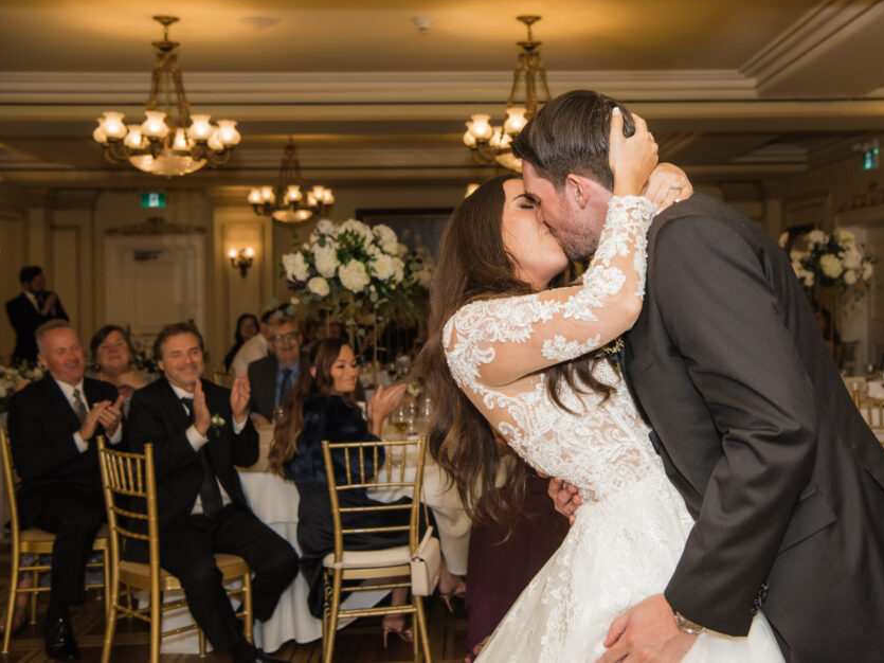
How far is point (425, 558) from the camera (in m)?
4.180
